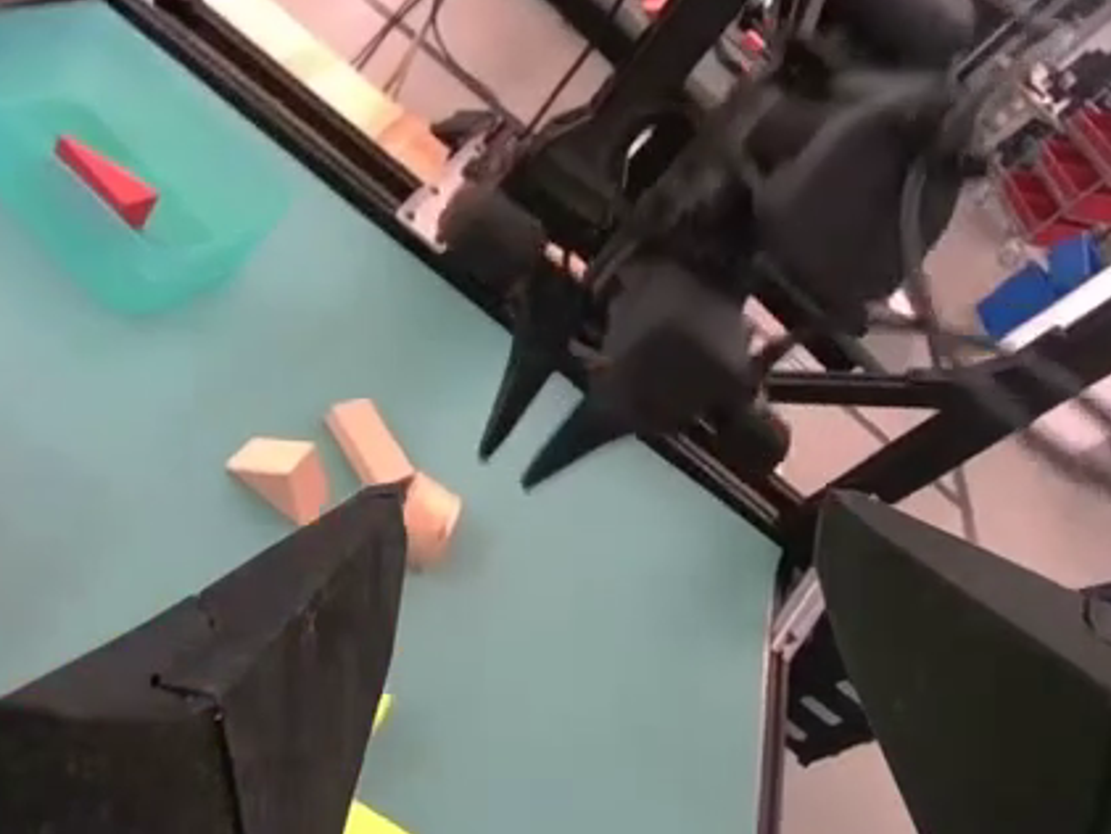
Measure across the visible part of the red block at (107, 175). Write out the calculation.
Real size ≈ 6.5 cm
Edges: (66, 138), (150, 215)
Size in the image = sqrt((150 - 66)^2 + (215 - 138)^2) = 114 px
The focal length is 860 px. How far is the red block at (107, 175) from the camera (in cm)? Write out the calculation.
Depth = focal length * real size / size in the image = 860 * 6.5 / 114 = 49.0 cm
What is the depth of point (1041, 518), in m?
3.472
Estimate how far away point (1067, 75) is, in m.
4.726
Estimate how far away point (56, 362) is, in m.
0.454
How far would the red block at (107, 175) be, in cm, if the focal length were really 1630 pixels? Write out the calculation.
Depth = focal length * real size / size in the image = 1630 * 6.5 / 114 = 92.9 cm
